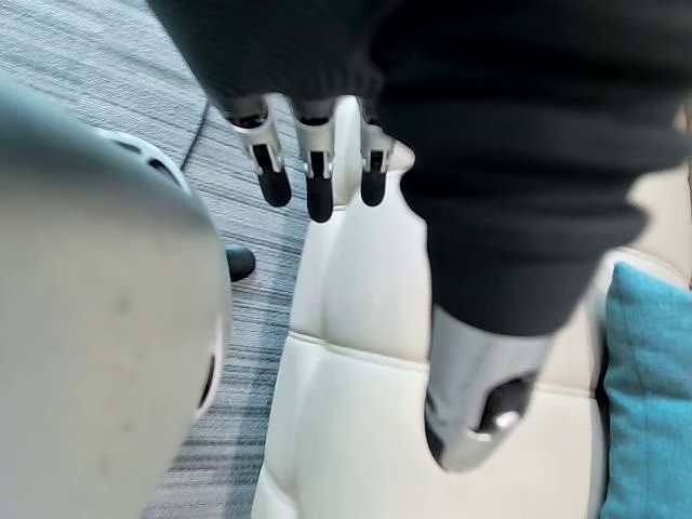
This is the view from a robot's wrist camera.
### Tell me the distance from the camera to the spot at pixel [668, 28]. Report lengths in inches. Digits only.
1.5

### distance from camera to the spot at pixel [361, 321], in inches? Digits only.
13.1

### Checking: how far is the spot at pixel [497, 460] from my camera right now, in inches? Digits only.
11.8

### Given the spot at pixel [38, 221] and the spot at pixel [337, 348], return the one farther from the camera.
spot at pixel [337, 348]

